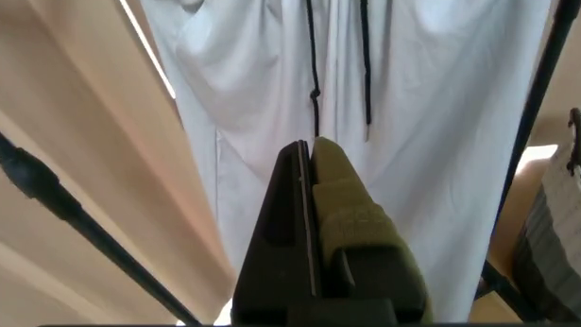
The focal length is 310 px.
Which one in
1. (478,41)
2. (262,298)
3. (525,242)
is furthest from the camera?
(525,242)

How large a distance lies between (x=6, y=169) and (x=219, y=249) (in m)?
0.60

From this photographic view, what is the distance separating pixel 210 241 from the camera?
0.82 m

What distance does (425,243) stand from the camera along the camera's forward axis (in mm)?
364

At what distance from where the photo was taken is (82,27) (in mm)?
440

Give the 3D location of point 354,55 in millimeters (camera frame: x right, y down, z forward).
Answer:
(51, -88, 253)

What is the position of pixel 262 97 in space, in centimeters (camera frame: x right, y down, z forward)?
(-3.5, -7.8, 36.8)

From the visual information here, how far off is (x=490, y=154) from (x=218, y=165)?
43.7 cm

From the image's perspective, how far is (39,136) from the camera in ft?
1.56

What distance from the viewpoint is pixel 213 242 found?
0.83 metres

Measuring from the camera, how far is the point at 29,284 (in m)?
0.67

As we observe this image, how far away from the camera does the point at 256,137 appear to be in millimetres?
433

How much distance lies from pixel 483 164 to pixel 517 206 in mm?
976

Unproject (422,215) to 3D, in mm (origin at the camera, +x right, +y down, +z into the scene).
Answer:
(143, 57, 339)

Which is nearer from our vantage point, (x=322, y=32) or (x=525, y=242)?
(x=322, y=32)

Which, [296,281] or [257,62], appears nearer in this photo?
[296,281]

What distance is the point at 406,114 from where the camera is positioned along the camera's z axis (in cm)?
24.7

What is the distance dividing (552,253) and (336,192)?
815 mm

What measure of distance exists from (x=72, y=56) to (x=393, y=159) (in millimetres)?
498

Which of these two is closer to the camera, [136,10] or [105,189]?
[136,10]

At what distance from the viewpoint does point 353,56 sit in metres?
0.25

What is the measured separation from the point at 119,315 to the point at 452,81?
93.8 centimetres

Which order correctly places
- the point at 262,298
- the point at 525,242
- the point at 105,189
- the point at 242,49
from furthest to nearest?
1. the point at 525,242
2. the point at 105,189
3. the point at 242,49
4. the point at 262,298
